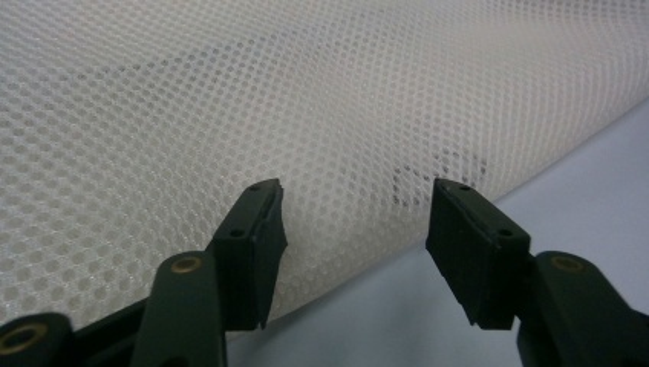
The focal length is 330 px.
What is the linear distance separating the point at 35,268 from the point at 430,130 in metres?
0.14

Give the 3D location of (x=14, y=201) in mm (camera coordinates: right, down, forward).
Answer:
(-89, 5, 95)

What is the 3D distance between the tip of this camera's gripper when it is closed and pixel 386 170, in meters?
0.03

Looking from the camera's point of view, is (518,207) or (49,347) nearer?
(49,347)

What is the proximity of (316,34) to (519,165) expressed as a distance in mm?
119

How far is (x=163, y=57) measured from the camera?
0.15 m

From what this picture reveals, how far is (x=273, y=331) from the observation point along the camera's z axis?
0.388 feet

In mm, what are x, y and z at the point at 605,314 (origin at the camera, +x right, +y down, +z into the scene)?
(45, 21, 53)

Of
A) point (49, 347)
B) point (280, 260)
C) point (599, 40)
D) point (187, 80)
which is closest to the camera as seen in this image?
point (49, 347)

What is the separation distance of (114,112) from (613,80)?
240mm

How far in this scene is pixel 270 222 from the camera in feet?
0.28

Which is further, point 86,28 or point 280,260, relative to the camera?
point 86,28

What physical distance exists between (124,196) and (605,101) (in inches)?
8.95

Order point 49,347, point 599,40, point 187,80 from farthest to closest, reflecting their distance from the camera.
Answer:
point 599,40, point 187,80, point 49,347

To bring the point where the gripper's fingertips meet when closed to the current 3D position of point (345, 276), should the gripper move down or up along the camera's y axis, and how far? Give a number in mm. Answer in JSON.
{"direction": "down", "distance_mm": 23}

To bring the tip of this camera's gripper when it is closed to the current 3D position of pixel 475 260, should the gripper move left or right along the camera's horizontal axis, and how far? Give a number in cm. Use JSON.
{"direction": "right", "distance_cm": 2.4}

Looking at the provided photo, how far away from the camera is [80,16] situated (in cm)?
15.9

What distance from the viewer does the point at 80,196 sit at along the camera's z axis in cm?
9.9

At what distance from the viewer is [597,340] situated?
0.05 meters

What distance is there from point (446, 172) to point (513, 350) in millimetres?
76

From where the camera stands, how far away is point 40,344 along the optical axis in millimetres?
52

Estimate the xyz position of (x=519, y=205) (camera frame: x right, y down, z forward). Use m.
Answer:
(0.089, 0.010, 0.151)

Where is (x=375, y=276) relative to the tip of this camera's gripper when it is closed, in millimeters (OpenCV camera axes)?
(9, 26, 8)

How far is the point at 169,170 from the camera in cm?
11.3

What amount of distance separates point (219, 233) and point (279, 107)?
0.08 metres

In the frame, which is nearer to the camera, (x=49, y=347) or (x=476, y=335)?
(x=49, y=347)

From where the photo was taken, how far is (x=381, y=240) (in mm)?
118
